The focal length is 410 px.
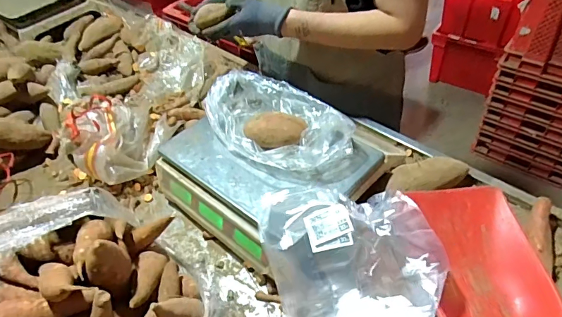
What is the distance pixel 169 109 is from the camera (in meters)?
0.873

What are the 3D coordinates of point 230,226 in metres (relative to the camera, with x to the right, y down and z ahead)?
(-0.079, 0.105, 0.645)

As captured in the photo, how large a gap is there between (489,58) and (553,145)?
58.3cm

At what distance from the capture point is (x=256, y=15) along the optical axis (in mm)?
750

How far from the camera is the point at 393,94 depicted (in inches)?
35.57

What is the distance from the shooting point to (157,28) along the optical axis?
1119mm

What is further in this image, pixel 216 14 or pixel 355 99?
pixel 355 99

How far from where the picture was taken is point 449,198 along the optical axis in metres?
0.625

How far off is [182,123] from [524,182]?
5.313 ft

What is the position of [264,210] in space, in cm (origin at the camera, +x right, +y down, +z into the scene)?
(-2.3, 7.3, 57.7)

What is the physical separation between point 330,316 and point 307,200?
0.158 meters

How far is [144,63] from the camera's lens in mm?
1050

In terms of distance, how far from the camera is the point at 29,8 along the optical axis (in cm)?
118.5

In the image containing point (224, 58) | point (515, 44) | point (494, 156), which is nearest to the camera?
point (224, 58)

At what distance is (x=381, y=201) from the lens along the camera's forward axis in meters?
0.606

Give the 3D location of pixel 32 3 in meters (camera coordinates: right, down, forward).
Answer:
(-0.722, -0.452, 1.217)

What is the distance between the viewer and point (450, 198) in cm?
62.6

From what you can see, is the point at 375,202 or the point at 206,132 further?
the point at 206,132

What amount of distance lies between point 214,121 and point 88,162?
0.791 feet

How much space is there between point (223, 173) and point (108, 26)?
69.5 centimetres

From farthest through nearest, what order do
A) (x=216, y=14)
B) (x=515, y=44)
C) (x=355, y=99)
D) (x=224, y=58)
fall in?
(x=515, y=44) → (x=224, y=58) → (x=355, y=99) → (x=216, y=14)

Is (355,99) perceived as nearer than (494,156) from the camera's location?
Yes

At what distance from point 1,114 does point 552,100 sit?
1.769m
